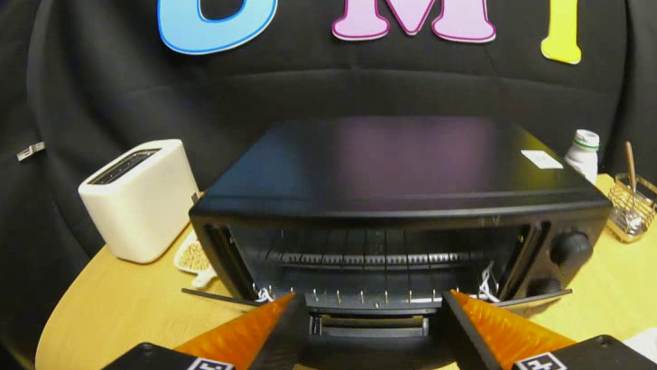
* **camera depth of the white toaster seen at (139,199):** 37 centimeters
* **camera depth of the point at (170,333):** 29 centimeters
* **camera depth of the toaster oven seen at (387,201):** 19 centimeters
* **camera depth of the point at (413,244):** 33 centimeters
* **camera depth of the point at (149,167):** 40 centimeters
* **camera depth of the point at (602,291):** 24 centimeters
